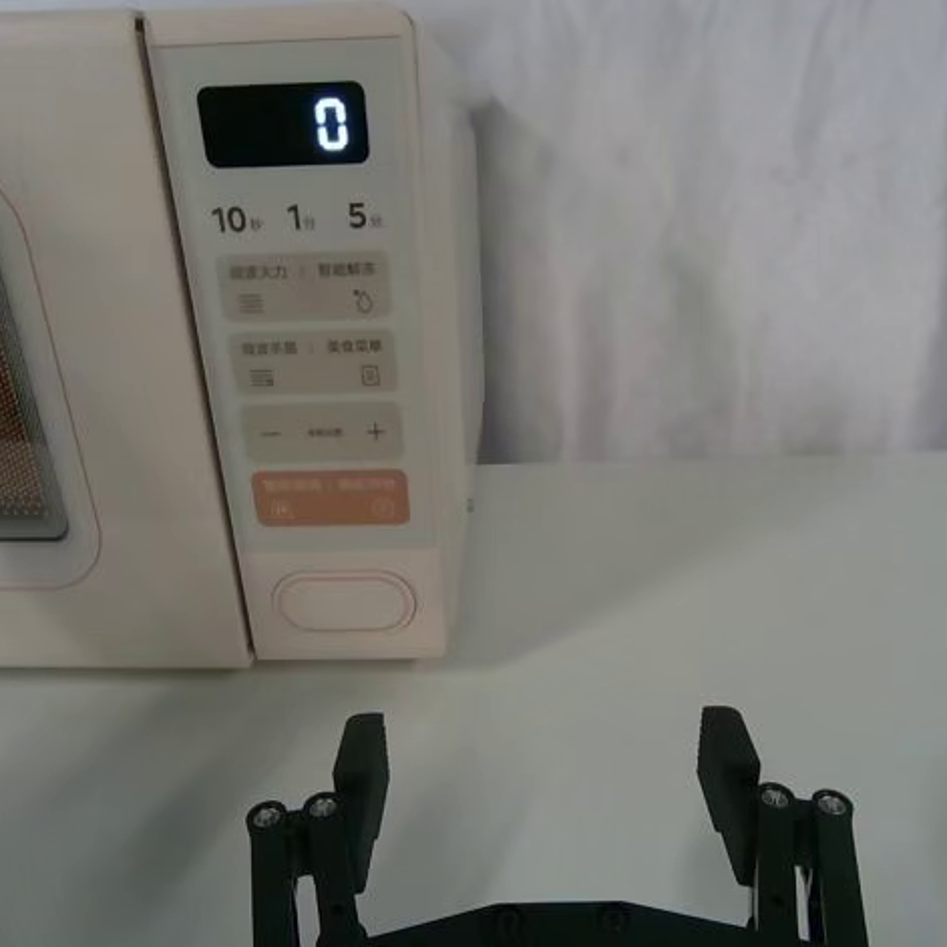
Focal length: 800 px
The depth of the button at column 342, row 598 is 314 millimetres.
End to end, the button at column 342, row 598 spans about 56 millimetres.
